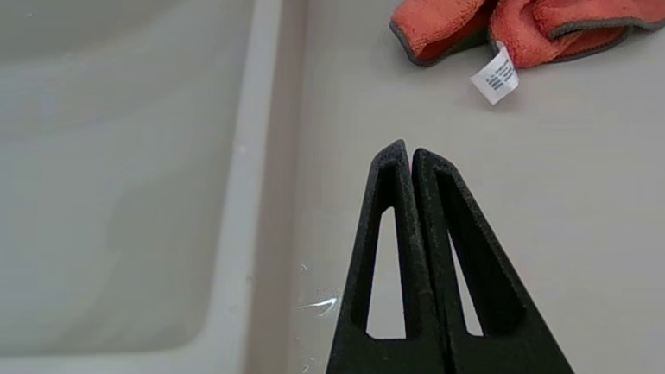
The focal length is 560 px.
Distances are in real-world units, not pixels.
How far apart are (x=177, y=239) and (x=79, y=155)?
10.9 centimetres

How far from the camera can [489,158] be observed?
283mm

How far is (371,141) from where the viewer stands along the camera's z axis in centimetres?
29.7

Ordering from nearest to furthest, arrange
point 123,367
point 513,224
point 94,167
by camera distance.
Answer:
point 123,367 → point 513,224 → point 94,167

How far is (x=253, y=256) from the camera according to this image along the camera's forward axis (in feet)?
0.713

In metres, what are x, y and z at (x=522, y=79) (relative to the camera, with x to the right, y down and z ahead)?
(0.107, -0.061, 0.308)

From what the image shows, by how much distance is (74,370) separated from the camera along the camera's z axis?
0.194 m

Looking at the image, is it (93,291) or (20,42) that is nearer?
(93,291)

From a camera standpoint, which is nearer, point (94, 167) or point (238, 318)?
point (238, 318)

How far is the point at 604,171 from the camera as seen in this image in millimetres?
271

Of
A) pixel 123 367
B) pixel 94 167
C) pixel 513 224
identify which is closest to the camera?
pixel 123 367

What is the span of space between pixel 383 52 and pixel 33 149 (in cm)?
24.6

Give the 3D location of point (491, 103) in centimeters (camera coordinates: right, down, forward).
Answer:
(8.7, -4.5, 29.6)

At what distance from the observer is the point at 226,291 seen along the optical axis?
0.684 ft

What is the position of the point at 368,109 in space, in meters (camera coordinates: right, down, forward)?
(0.020, -0.043, 0.309)

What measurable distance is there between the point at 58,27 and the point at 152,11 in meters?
0.074

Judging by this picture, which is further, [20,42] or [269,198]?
[20,42]

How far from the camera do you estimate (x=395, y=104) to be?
1.013 ft

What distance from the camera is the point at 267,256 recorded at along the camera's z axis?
23.2 centimetres

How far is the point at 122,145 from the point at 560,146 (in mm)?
267

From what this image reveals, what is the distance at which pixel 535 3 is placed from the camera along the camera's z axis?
30.4cm

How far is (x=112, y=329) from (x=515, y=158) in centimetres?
22.9

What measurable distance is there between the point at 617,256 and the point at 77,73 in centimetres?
37.5
